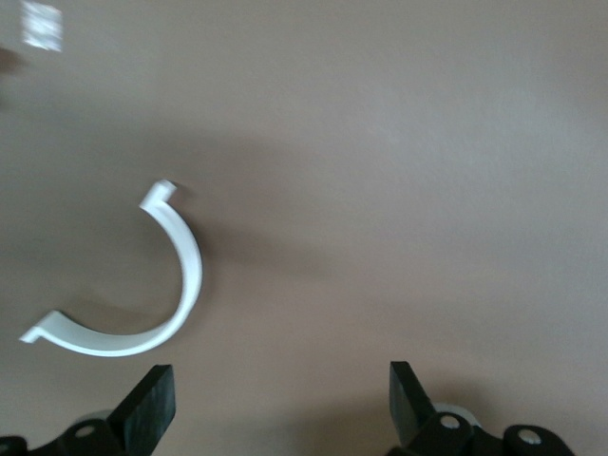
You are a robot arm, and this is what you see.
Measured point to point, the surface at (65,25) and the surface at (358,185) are 26.7 centimetres apart.
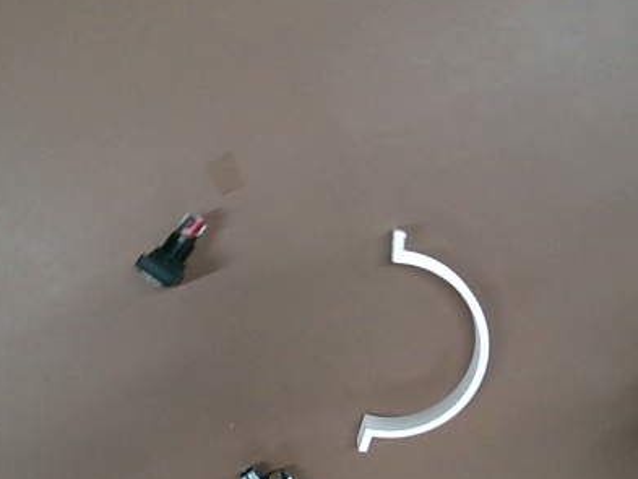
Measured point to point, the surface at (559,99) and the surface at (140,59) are 33.6 centimetres apart.
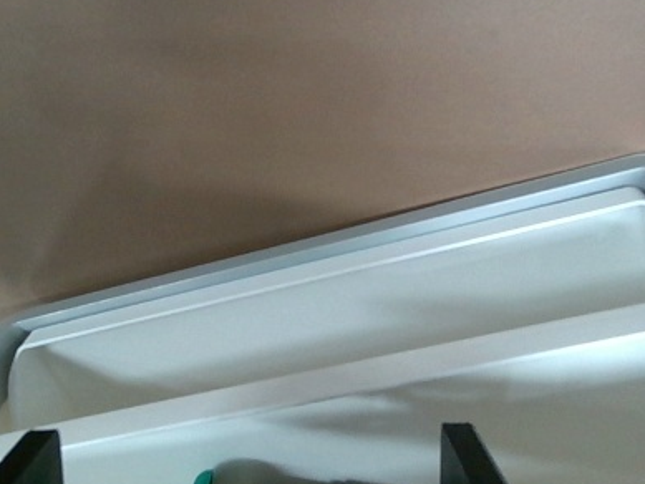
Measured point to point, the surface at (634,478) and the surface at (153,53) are 20.2 centimetres apart.
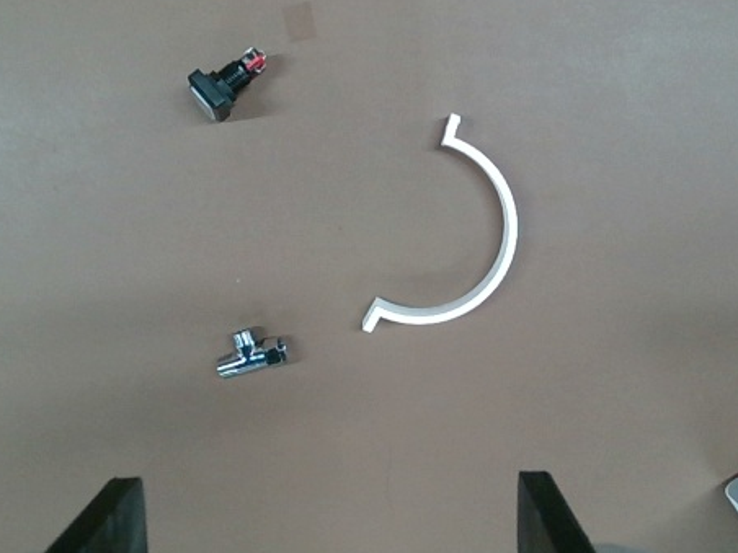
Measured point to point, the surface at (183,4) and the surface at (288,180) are 16.9 centimetres apart.
